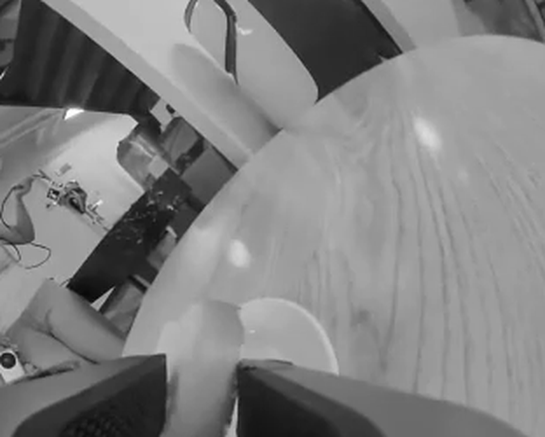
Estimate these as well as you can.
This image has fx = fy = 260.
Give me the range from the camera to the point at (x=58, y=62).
1.44 m

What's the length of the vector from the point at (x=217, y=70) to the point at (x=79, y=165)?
2.73 m

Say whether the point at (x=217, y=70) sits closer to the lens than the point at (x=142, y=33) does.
No

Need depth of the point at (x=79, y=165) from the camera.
2.85 m

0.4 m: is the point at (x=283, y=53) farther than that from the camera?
Yes

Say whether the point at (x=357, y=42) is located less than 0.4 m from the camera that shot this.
No

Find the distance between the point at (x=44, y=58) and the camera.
1.33 m

